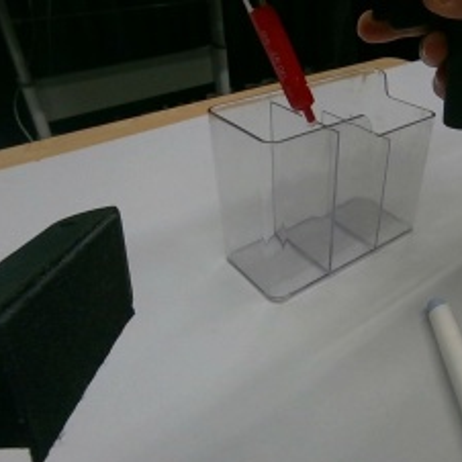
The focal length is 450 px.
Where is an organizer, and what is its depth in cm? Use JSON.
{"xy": [319, 180], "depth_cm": 23.6}
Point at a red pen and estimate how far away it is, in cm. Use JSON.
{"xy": [268, 35], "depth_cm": 19.9}
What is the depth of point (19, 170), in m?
0.408
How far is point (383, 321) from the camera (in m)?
0.255
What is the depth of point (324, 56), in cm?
280.8
